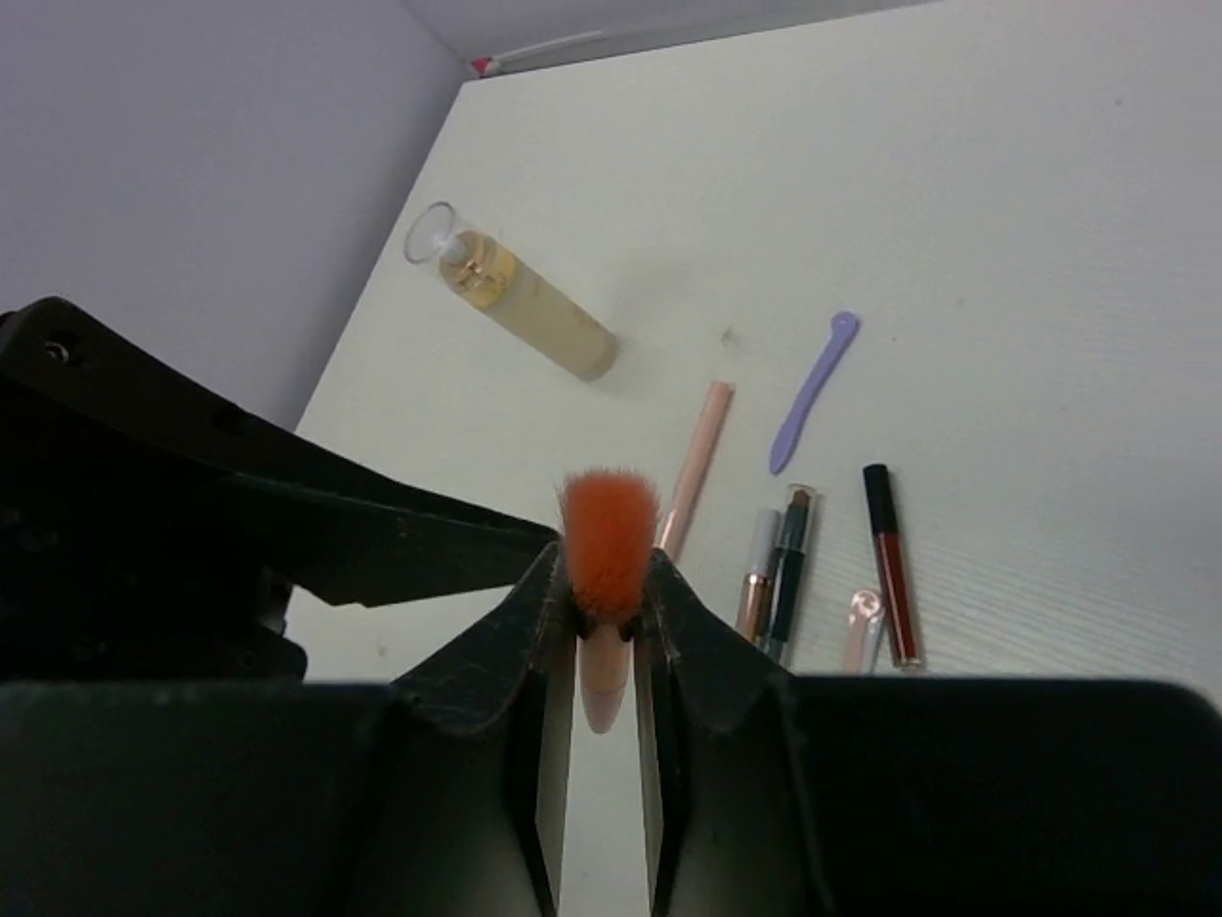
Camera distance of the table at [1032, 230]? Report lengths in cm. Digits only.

39.7

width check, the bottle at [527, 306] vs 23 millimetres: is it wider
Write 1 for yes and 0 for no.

1

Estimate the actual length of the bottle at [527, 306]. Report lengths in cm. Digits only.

16.7

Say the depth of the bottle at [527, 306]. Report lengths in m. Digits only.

0.480

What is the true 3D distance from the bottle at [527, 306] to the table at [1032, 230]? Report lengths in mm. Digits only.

290

